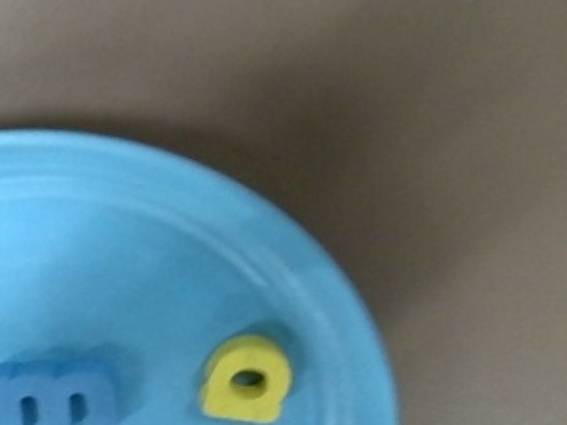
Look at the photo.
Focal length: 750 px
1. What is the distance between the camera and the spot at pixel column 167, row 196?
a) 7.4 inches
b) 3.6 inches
a) 7.4 inches
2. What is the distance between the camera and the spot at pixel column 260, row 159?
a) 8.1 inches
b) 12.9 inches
a) 8.1 inches
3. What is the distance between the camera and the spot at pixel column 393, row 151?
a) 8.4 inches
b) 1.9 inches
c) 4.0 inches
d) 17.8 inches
a) 8.4 inches
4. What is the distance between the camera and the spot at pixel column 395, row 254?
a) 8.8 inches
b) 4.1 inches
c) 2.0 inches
a) 8.8 inches
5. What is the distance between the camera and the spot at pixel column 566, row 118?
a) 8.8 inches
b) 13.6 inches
a) 8.8 inches
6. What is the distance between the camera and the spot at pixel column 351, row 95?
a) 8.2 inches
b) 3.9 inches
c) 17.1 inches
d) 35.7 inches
a) 8.2 inches
